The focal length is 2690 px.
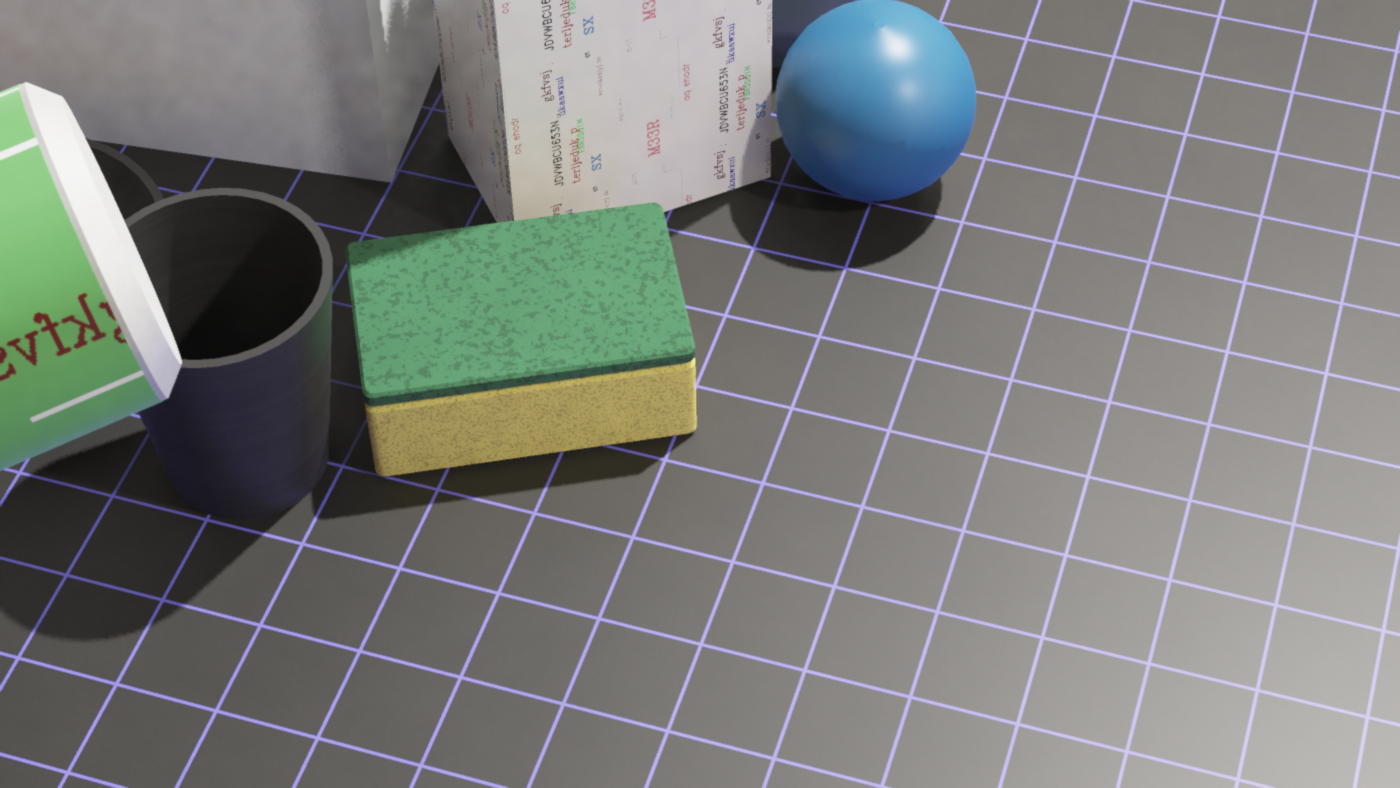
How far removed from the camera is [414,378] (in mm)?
815

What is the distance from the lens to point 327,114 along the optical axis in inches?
35.79

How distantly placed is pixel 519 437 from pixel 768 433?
7.9 centimetres

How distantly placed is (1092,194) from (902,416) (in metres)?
0.121

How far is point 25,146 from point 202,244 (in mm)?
428

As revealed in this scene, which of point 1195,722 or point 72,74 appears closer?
point 1195,722

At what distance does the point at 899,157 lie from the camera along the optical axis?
87.7 centimetres

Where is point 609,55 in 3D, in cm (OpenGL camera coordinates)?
(-2.9, 10.7, -85.2)

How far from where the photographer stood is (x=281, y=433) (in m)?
0.802

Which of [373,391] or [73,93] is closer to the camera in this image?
[373,391]

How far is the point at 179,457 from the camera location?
80.8cm

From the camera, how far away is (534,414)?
0.830 m

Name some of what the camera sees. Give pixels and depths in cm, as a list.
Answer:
- sponge (521,338): 82.5 cm
- ball (875,100): 86.9 cm

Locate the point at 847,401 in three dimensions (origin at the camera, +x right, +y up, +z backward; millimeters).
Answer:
(47, -2, -861)

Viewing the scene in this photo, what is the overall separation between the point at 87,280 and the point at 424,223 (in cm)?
52.6

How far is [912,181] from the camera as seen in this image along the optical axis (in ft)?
2.916

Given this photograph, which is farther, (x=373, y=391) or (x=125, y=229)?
(x=373, y=391)

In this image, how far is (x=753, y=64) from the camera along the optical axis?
0.883 meters
